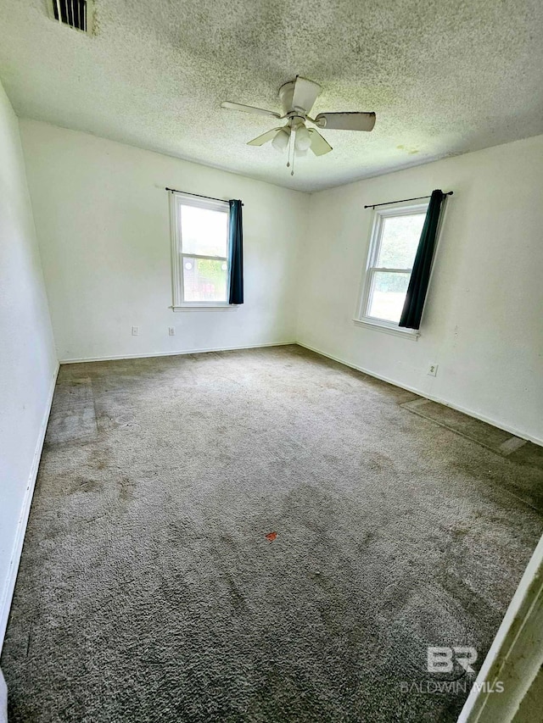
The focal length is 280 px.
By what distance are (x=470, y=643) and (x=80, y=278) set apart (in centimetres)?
429

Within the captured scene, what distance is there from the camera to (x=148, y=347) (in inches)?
155

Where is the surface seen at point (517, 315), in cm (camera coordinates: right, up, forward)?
(218, 41, 249)

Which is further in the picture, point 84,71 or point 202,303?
point 202,303

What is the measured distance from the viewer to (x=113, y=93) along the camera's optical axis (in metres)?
2.21

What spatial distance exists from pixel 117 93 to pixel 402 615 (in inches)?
147

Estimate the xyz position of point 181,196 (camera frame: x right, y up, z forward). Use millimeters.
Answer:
(-1168, 2139, 3631)

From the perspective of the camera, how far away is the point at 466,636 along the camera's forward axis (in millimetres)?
1073

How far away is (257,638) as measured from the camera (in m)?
1.02

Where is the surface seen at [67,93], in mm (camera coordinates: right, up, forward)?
(-1651, 2169, 2271)

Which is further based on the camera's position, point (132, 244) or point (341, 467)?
point (132, 244)

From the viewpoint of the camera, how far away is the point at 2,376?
1351 millimetres

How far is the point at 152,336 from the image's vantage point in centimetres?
393

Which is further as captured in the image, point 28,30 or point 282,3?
point 28,30

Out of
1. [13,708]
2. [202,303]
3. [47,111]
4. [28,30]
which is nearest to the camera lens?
[13,708]

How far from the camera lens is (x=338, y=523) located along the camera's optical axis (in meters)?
1.53

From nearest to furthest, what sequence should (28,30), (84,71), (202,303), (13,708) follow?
1. (13,708)
2. (28,30)
3. (84,71)
4. (202,303)

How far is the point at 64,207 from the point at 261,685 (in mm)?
4180

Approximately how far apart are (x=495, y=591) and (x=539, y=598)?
1118mm

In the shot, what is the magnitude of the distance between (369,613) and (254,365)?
3.03 meters

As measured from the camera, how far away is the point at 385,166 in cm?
325

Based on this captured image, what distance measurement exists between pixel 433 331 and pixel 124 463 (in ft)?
10.6

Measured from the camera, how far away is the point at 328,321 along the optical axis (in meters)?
4.50
